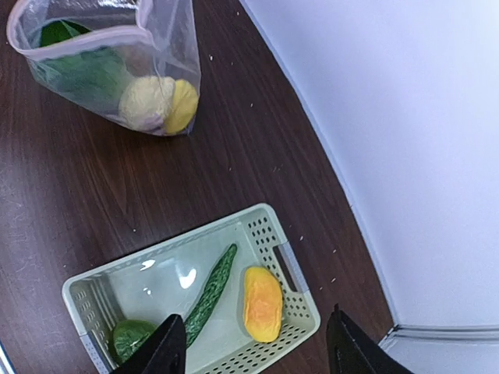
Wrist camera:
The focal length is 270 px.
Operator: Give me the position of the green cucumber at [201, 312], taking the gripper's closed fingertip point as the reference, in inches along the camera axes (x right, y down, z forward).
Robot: (-2.9, 4.8, 9.6)
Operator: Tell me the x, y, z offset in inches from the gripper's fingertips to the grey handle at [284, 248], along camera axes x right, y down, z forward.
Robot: (1.7, 1.4, 10.7)
